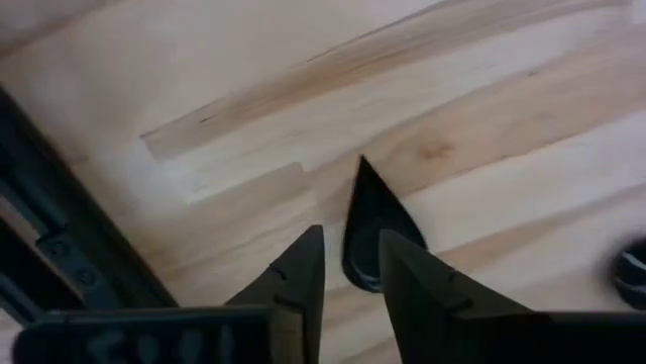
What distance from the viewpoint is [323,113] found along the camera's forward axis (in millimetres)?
167

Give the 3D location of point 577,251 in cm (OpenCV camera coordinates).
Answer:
(16.2, 4.2, 20.8)

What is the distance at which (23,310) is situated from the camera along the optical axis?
0.200 meters

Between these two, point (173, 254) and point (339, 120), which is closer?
point (339, 120)

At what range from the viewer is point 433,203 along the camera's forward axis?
0.191 meters

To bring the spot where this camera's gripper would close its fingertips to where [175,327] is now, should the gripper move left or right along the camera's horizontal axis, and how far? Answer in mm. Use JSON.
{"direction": "left", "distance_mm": 27}

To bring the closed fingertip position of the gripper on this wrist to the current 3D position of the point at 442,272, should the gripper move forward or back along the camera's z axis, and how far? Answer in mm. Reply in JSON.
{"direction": "back", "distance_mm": 35}

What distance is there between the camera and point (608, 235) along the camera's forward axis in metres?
0.203

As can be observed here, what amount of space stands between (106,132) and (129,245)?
0.233ft

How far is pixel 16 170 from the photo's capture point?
0.520 feet

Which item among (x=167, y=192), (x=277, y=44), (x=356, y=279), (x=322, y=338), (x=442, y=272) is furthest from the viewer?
(x=322, y=338)

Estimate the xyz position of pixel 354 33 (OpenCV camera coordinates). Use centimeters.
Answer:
(1.3, -7.0, 15.0)

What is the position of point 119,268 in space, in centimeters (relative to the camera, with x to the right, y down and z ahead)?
(-12.1, 4.9, 19.1)

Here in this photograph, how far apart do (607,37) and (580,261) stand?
0.450ft

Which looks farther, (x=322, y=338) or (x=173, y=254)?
(x=322, y=338)

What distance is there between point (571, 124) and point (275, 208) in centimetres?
16.7

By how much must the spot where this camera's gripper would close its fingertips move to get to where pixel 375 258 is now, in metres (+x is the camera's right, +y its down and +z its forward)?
(0.021, 0.026, 0.090)

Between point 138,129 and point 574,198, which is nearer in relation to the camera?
point 138,129

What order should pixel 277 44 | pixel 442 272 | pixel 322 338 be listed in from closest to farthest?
pixel 442 272 < pixel 277 44 < pixel 322 338

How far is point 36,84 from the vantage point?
0.157 m

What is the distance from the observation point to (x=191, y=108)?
164 millimetres

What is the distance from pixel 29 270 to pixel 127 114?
4.41 inches

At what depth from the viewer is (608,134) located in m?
0.174

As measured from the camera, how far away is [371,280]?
20.6 cm

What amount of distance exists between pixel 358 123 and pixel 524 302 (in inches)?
6.96

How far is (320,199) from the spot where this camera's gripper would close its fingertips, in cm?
8.1

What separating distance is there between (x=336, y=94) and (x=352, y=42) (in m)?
0.025
